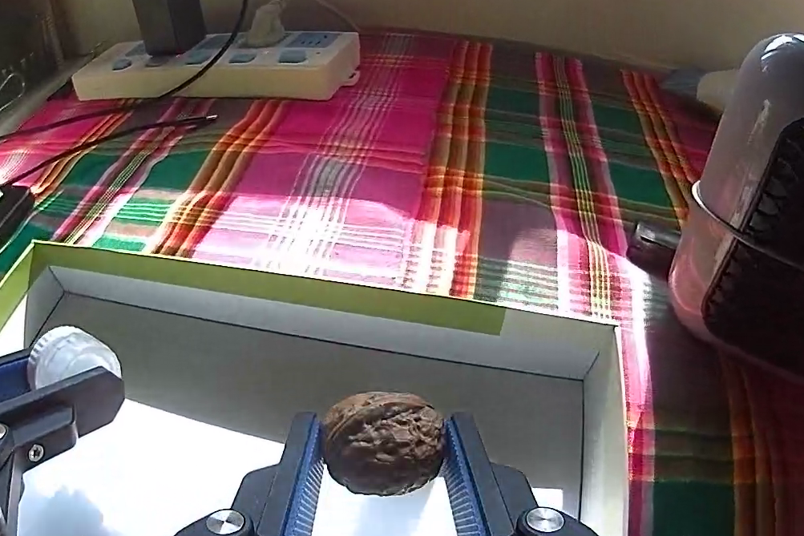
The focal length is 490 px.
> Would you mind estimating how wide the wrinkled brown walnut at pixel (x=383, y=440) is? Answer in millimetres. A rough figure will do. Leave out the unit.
27
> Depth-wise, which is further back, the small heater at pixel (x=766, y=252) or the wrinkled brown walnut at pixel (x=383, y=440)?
small heater
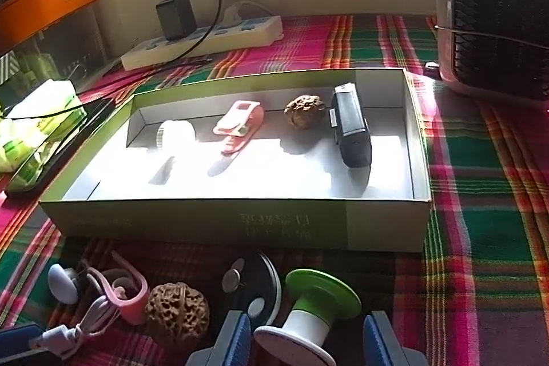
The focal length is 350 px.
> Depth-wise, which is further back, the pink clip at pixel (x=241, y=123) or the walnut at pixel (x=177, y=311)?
pink clip
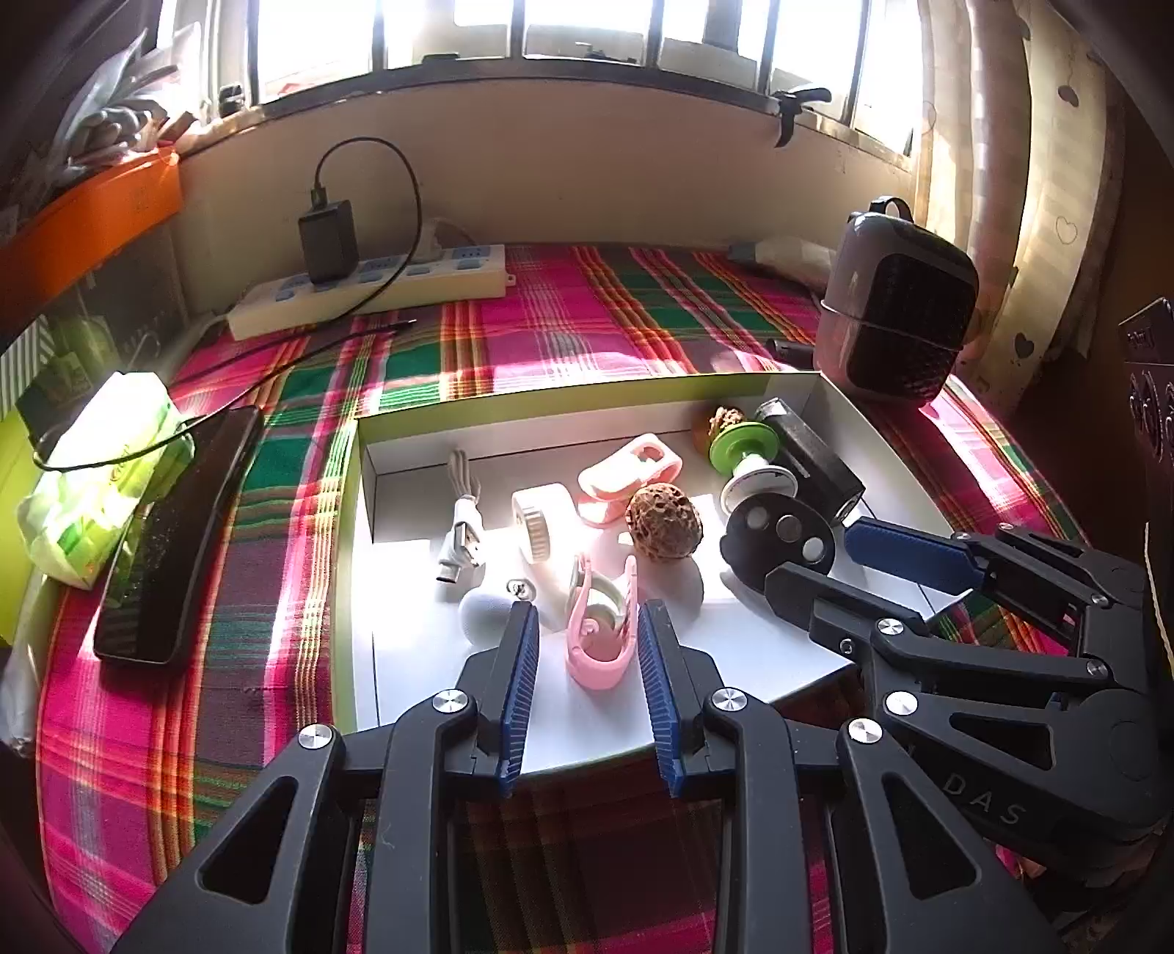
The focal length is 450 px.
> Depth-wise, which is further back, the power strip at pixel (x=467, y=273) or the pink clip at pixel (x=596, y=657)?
power strip
